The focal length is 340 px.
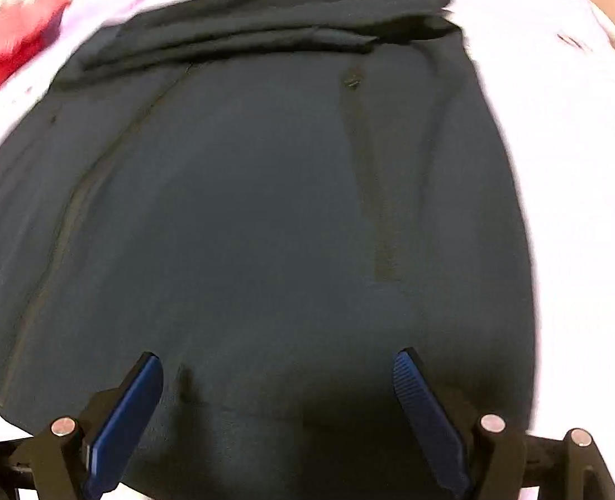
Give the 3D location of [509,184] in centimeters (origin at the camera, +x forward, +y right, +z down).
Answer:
(16.2, 11.1, -3.7)

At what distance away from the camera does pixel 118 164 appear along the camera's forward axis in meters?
0.200

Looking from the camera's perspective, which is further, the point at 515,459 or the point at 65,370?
the point at 65,370

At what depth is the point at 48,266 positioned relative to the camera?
6.34 inches

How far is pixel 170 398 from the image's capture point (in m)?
0.118

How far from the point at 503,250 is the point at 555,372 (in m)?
0.064

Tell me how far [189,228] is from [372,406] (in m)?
0.119

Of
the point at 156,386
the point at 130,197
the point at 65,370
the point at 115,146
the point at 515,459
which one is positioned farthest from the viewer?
the point at 115,146

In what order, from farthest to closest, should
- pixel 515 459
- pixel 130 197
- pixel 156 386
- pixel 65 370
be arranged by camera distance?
pixel 130 197 > pixel 65 370 > pixel 156 386 > pixel 515 459

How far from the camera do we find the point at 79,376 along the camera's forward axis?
4.91 inches

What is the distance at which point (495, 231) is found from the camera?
5.76 inches

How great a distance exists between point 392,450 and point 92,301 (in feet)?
0.497

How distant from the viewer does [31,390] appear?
121mm

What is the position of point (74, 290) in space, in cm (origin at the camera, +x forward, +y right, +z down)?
(15.0, -12.4, 2.1)

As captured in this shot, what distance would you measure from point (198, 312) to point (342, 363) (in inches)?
2.52

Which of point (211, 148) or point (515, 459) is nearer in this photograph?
point (515, 459)

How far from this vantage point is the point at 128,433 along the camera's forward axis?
72mm

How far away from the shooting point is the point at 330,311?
133 mm

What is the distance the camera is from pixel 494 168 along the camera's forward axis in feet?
0.557

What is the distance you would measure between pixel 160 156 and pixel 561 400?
0.260 m

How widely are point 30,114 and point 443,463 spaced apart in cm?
50.8

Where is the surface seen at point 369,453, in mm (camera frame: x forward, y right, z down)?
(103, 23, 70)

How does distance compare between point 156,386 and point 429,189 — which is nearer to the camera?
point 156,386
